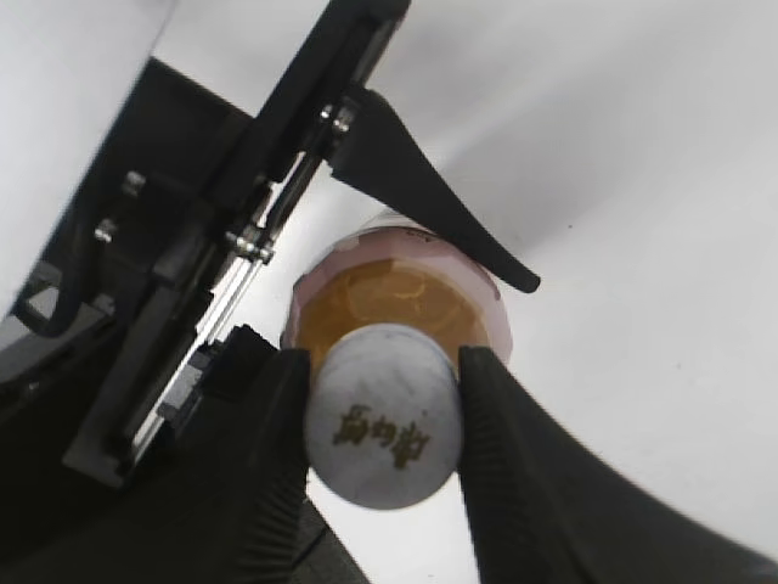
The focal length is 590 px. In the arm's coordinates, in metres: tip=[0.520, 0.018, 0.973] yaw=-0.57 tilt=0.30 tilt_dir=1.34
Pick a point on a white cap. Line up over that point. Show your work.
White cap: at (384, 413)
Spot straight below the gripper: (386, 395)
Error right in the picture ≈ 0.001 m
Error up in the picture ≈ 0.002 m
Picture right, in the arm's axes = (cos(yaw), sin(yaw)) = (cos(-0.57), sin(-0.57)) = (0.842, -0.540)
Picture up, in the arm's axes = (-sin(yaw), cos(yaw)) = (0.540, 0.842)
Move = error right × picture right + error up × picture up = 0.001 × (0.842, -0.540) + 0.002 × (0.540, 0.842) = (0.002, 0.001) m
Goal = tip + move = (0.520, 0.018) + (0.002, 0.001) = (0.522, 0.019) m
Length of the move = √(0.002² + 0.001²) = 0.002 m
Lined up before moving (within 0.02 m)? 0.002 < 0.02, so yes
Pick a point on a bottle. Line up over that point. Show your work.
Bottle: at (384, 310)
Spot straight below the gripper: (386, 395)
Error right in the picture ≈ -0.003 m
Error up in the picture ≈ 0.011 m
Picture right, in the arm's axes = (cos(yaw), sin(yaw)) = (cos(-0.57), sin(-0.57)) = (0.842, -0.540)
Picture up, in the arm's axes = (-sin(yaw), cos(yaw)) = (0.540, 0.842)
Move = error right × picture right + error up × picture up = -0.003 × (0.842, -0.540) + 0.011 × (0.540, 0.842) = (0.003, 0.011) m
Goal = tip + move = (0.520, 0.018) + (0.003, 0.011) = (0.523, 0.029) m
Length of the move = √(0.003² + 0.011²) = 0.011 m
Lined up before moving (within 0.02 m)? 0.011 < 0.02, so yes
